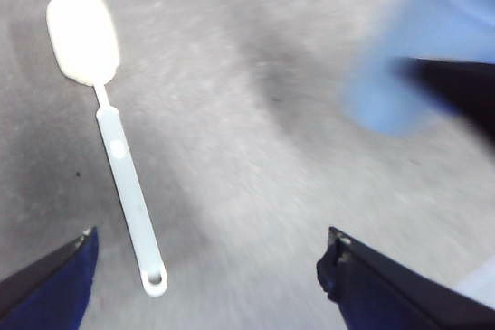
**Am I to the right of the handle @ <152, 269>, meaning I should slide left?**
Yes.

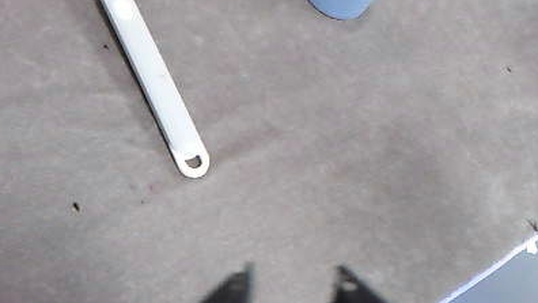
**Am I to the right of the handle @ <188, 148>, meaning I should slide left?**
Yes.

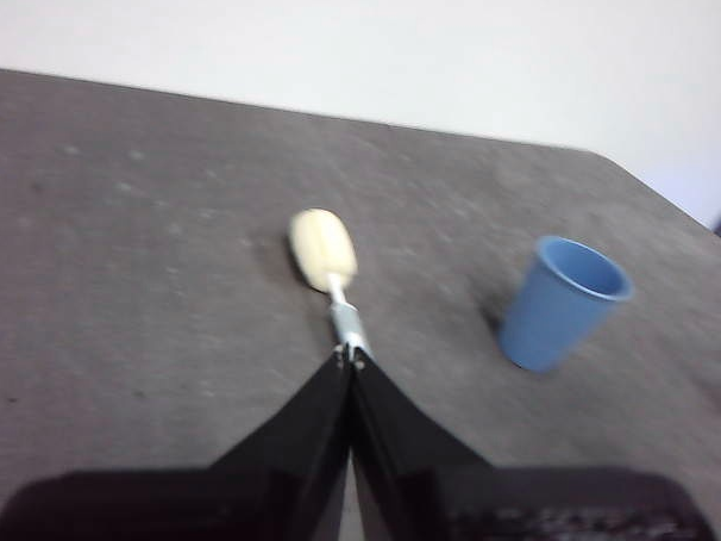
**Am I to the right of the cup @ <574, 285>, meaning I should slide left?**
No.

